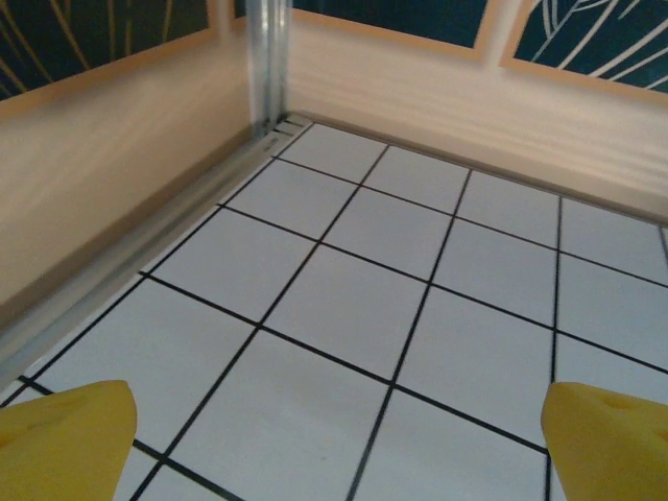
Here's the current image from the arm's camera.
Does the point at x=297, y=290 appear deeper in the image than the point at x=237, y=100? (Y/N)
N
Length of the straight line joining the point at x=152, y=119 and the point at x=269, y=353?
That's roughly 26.0 cm.
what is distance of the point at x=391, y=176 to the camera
Depth: 44.5 cm.
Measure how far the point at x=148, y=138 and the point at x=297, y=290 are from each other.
They're about 21.7 cm apart.
